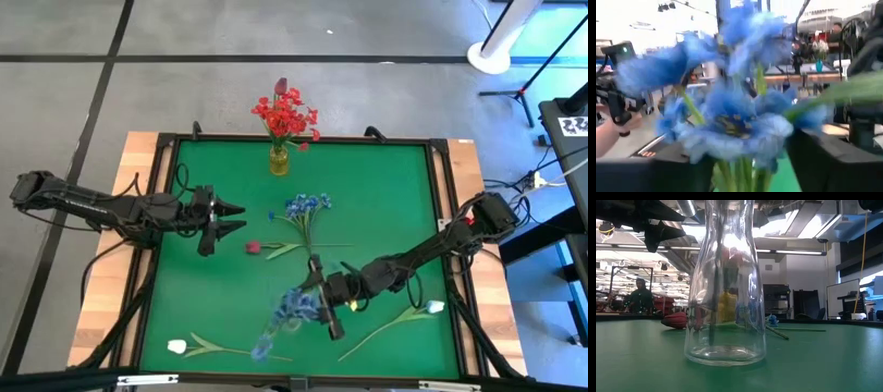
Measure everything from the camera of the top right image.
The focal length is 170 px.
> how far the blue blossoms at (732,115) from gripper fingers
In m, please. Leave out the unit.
0.030
